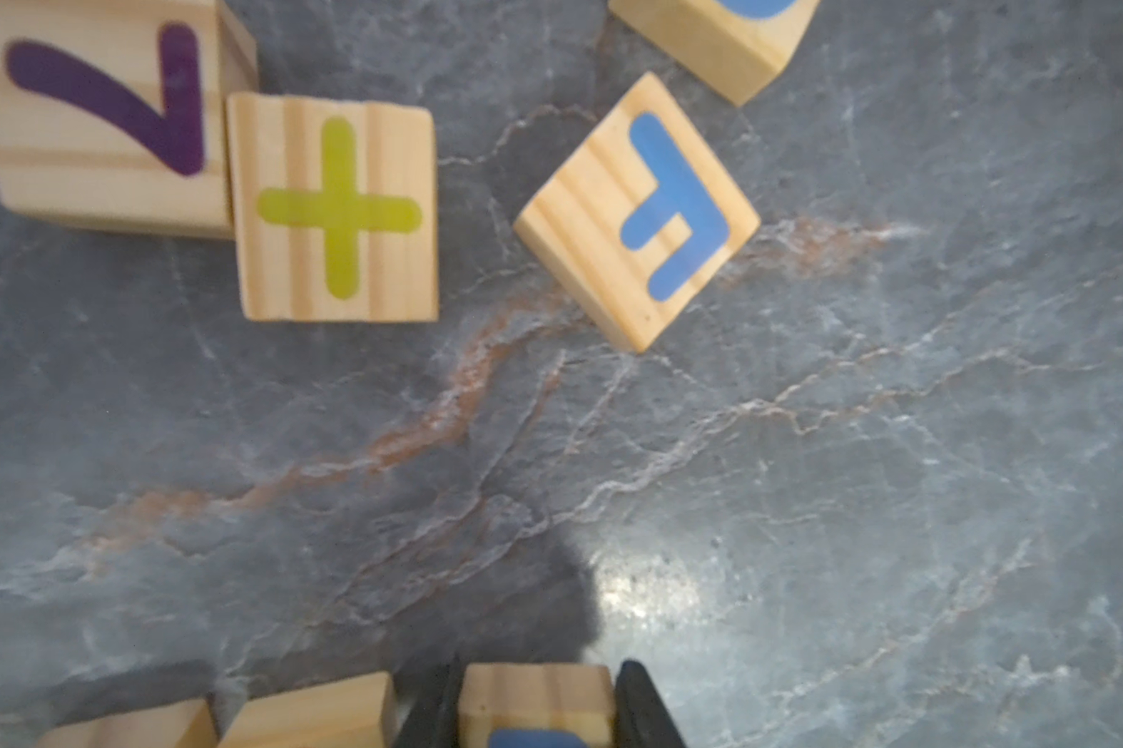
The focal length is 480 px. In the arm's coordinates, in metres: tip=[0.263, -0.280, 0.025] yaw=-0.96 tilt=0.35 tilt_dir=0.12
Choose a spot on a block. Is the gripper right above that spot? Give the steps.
Block: at (110, 81)
Spot straight below the gripper: (520, 693)
Error right in the image ≈ -0.057 m
Error up in the image ≈ 0.098 m
Image right, in the arm's axes = (cos(yaw), sin(yaw)) = (cos(-0.96), sin(-0.96)) = (0.574, -0.819)
Image up, in the arm's axes = (-sin(yaw), cos(yaw)) = (0.819, 0.574)
Move = error right × image right + error up × image up = -0.057 × (0.574, -0.819) + 0.098 × (0.819, 0.574) = (0.048, 0.103) m
Goal = tip + move = (0.263, -0.280) + (0.048, 0.103) = (0.311, -0.177) m
Distance to move = √(0.048² + 0.103²) = 0.114 m
Lined up (within 0.02 m)? 0.114 ≥ 0.02, so no
